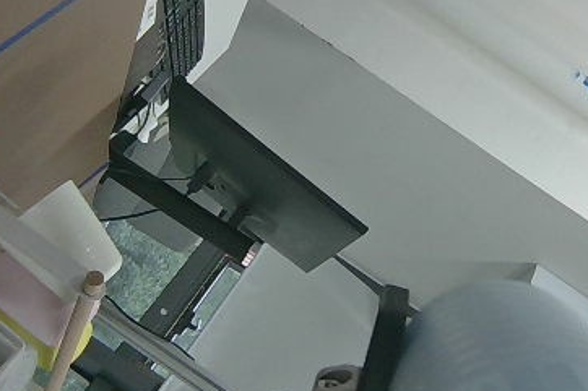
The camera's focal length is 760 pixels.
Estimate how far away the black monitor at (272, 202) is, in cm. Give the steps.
Real span ~ 31.6 cm
Edge pixels: (169, 119), (336, 254)
Span in the image = sqrt((336 - 169)**2 + (254 - 119)**2) = 215 px
Depth = focal length * real span / span in the image = 760 * 31.6 / 215 = 111.7 cm
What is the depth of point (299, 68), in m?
2.512
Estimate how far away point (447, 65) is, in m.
2.521
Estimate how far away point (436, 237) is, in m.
2.724
